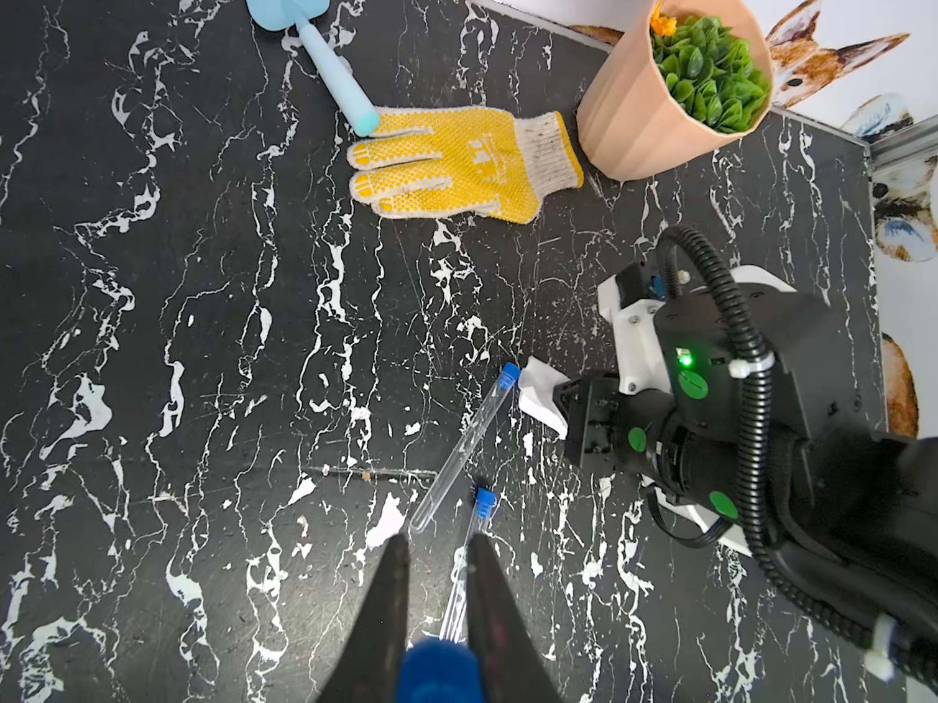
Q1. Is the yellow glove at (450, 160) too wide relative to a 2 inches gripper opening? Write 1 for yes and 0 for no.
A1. 1

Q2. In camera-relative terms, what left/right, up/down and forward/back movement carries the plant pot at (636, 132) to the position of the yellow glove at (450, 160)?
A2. 6.5 inches left, 0.7 inches down and 0.6 inches forward

